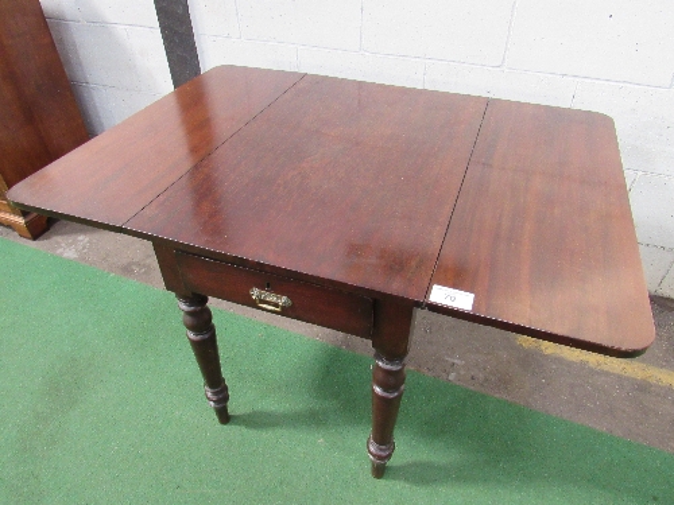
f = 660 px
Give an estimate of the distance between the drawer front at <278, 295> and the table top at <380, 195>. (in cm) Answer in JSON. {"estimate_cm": 28}
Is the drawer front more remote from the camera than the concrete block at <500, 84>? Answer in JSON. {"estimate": false}
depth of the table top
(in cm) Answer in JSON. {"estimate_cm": 128}
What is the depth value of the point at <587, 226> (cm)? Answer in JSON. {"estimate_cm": 120}
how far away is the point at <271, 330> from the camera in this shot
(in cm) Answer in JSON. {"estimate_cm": 201}
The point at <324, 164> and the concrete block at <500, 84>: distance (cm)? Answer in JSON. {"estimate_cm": 73}
